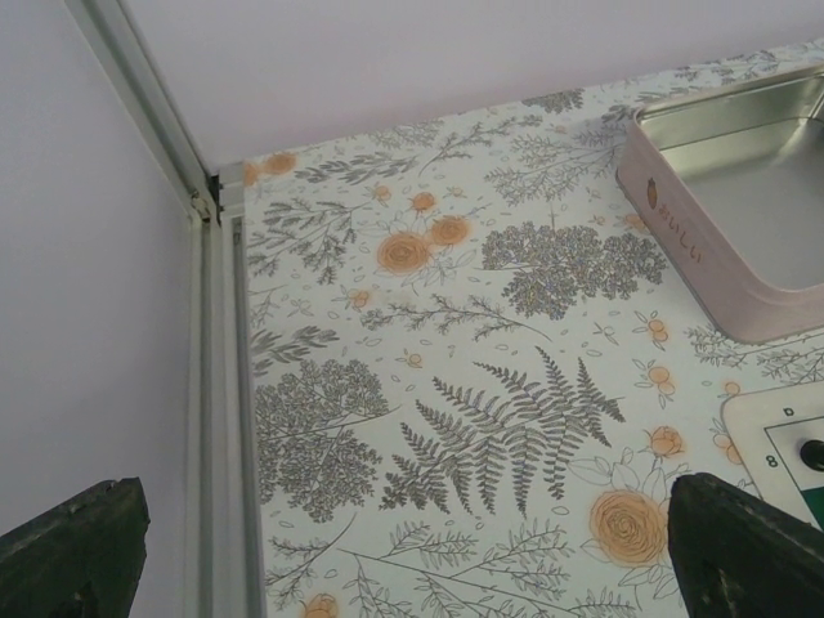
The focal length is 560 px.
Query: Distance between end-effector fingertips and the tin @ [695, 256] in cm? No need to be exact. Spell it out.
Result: thirty-four centimetres
